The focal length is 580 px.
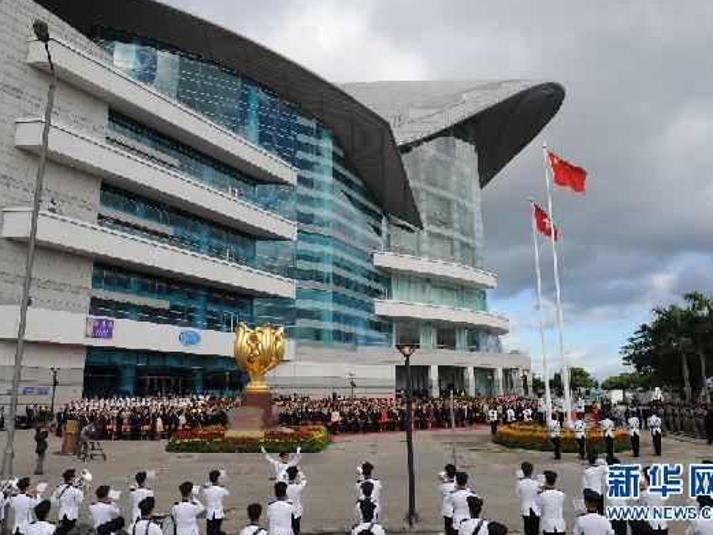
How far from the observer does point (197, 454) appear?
2523 centimetres

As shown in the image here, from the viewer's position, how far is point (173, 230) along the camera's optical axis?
51747mm

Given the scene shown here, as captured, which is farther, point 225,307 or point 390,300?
point 390,300

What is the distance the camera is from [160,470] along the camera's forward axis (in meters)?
21.1

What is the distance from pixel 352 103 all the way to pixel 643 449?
48.4 metres

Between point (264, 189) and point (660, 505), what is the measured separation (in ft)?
185

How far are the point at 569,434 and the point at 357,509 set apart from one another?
61.4 ft

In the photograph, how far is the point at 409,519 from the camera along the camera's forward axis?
13.3 metres

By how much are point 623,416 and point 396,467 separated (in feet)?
79.3

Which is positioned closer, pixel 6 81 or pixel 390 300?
pixel 6 81

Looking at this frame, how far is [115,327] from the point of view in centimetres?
4309

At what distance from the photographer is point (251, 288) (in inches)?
2193

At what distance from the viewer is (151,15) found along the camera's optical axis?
52.7 metres

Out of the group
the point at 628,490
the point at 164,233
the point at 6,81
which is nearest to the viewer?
the point at 628,490

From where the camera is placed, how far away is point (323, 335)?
63.0 meters

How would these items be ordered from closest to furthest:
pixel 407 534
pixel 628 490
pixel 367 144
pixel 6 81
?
pixel 628 490 → pixel 407 534 → pixel 6 81 → pixel 367 144

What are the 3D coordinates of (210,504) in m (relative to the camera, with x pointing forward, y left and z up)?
(10.72, 2.71, -4.37)

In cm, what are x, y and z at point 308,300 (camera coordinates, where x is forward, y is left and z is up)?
(6285, 519, -354)

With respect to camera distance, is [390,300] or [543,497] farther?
[390,300]

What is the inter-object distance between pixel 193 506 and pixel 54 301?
36.4 metres

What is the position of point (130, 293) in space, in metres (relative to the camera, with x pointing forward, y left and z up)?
(47.14, 18.44, -2.12)

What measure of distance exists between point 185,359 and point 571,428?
3546cm

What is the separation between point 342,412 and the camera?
36888 mm
